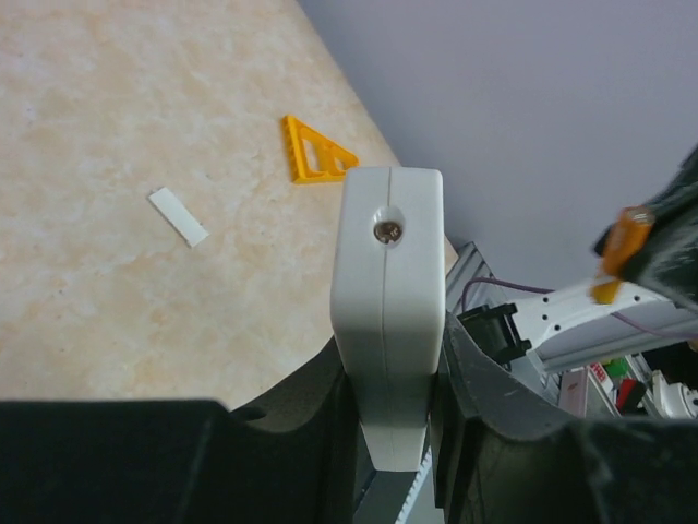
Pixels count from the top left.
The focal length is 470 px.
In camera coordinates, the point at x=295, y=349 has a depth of 52.0 centimetres.
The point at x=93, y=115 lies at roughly 46.3 centimetres from the camera.
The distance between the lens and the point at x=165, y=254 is 45.8 centimetres.
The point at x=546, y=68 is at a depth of 69.1 centimetres.
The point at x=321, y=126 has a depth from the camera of 70.4 centimetres.
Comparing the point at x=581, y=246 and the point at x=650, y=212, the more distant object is the point at x=581, y=246.
